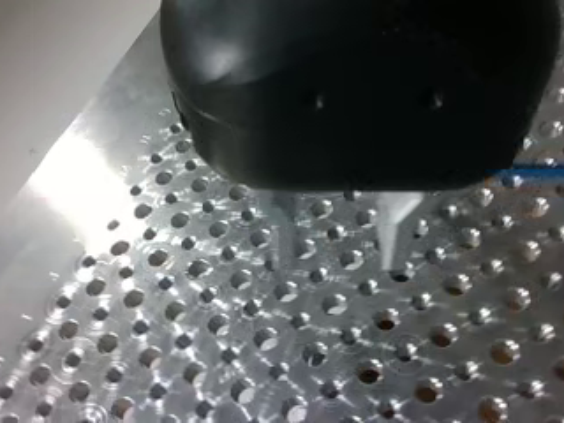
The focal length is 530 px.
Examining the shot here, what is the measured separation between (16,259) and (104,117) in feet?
0.290

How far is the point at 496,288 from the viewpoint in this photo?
18.8 centimetres

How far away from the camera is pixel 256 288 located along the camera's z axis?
210 mm

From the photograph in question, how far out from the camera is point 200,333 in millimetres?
204

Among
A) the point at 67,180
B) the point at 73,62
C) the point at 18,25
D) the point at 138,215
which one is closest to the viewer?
the point at 138,215

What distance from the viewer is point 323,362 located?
18.6 cm

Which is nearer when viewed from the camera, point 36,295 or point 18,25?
point 36,295

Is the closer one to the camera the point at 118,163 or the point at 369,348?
the point at 369,348

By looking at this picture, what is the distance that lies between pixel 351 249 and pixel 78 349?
0.375 feet

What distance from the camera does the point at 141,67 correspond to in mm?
309

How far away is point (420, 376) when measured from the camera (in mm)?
177

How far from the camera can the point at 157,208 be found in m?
0.244

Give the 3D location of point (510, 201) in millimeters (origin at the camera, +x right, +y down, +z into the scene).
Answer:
(88, -4, 204)

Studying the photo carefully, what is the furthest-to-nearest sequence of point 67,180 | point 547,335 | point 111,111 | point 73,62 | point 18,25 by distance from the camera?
point 18,25 > point 73,62 > point 111,111 > point 67,180 > point 547,335

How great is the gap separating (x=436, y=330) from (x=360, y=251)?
0.138 ft

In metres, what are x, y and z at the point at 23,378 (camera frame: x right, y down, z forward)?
(-0.100, 0.065, 0.210)

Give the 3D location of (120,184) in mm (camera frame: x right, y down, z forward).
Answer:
(-77, -13, 258)

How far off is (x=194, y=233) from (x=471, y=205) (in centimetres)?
11.5

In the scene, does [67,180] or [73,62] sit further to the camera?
[73,62]

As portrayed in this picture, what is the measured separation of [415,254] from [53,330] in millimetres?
147

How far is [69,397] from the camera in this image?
202 millimetres

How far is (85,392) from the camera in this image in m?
0.202
